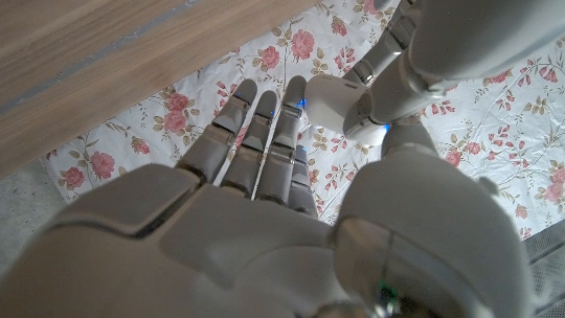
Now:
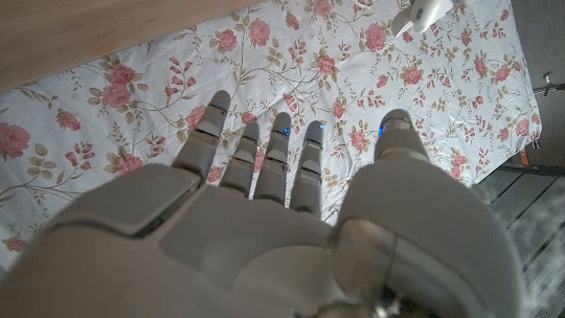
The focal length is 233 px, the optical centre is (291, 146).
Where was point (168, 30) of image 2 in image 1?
[213, 58]
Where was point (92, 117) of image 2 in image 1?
[157, 142]
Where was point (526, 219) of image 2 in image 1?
out of view
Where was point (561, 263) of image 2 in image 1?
out of view
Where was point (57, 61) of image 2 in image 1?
[125, 101]
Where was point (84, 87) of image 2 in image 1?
[149, 116]
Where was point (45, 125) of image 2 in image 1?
[124, 151]
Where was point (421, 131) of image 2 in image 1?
[505, 140]
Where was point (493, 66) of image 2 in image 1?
out of view
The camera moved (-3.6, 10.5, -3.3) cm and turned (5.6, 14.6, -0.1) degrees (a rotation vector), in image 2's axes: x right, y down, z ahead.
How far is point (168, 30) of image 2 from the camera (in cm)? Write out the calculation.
Same point in image 1: (213, 58)
Lens distortion: small, but non-square pixels can throw off triangulation
Depth by eye: about 53.8 cm
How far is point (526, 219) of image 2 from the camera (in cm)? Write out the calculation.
Same point in image 1: out of view, so can't triangulate
Depth by eye: about 148.1 cm
